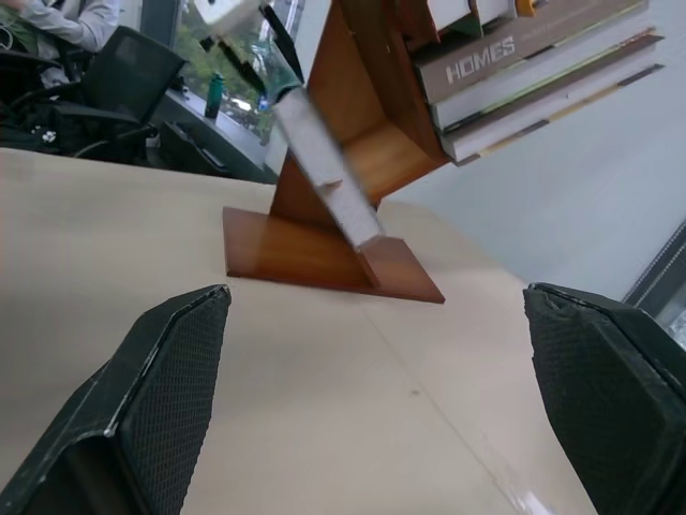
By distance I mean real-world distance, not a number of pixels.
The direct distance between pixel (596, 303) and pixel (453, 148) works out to 37.8 cm.
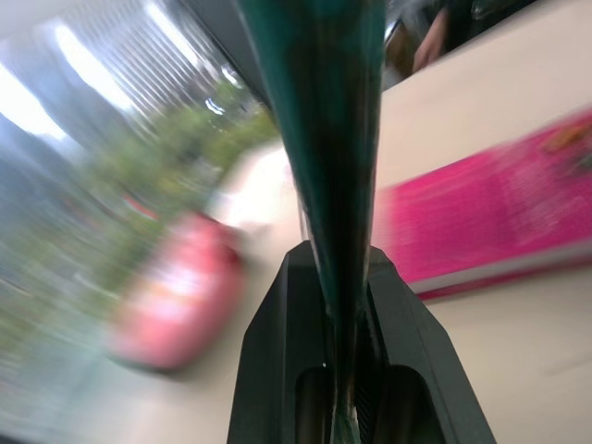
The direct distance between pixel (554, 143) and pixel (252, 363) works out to 36.6 cm.
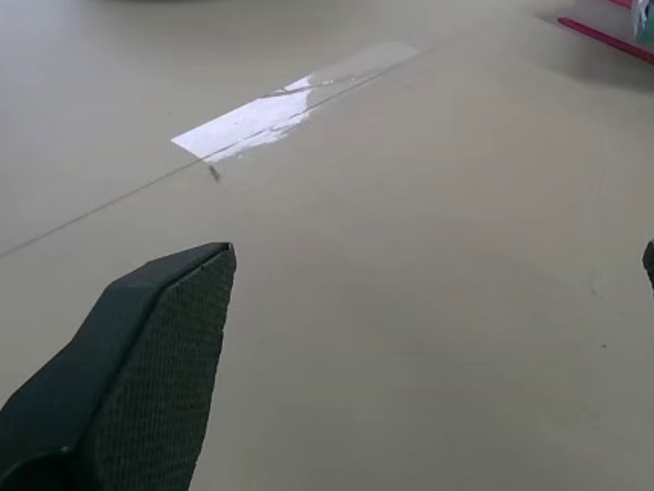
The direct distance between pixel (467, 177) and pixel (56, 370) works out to 23.0 cm.
